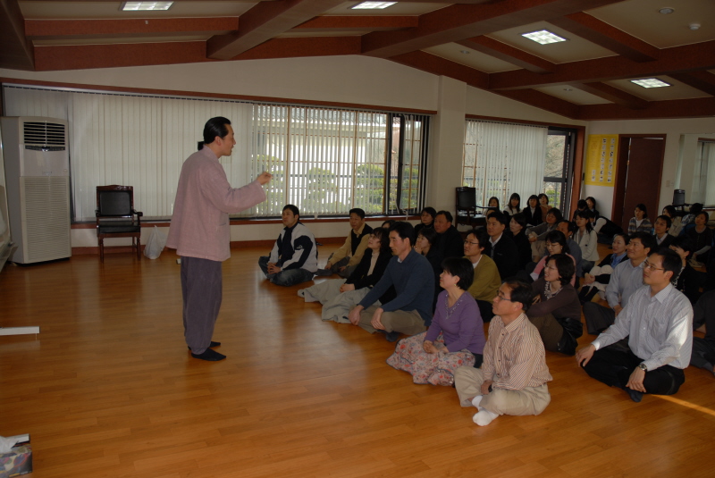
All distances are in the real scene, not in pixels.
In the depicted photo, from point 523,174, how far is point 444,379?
8.87 metres

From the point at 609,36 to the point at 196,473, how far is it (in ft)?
21.7

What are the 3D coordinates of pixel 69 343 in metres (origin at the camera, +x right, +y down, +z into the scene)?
(-2.13, 0.77, 4.16)

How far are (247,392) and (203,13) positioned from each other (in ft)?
14.6

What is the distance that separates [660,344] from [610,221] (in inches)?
325

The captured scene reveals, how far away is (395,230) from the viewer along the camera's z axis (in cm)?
431

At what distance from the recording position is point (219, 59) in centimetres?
795

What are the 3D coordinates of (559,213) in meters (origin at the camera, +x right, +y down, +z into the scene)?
(2.73, -0.35, 7.64)

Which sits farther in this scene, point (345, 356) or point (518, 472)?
point (345, 356)

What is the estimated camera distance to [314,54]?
28.0 ft

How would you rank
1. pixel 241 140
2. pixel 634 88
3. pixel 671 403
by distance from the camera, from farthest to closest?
pixel 634 88 > pixel 241 140 > pixel 671 403

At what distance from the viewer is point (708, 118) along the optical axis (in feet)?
33.7

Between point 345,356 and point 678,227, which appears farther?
point 678,227

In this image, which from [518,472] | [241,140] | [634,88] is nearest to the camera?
[518,472]

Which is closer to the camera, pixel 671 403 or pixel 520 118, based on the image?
pixel 671 403

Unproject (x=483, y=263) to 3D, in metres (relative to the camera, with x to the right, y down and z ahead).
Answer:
(1.09, 0.21, 4.90)

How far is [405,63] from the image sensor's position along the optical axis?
955 cm

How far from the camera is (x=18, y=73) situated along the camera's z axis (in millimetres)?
6852

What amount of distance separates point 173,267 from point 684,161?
9.66m

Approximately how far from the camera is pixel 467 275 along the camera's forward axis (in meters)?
3.55

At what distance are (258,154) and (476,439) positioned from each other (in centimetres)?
665

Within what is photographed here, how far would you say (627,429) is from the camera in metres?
3.13

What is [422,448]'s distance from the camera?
2832mm
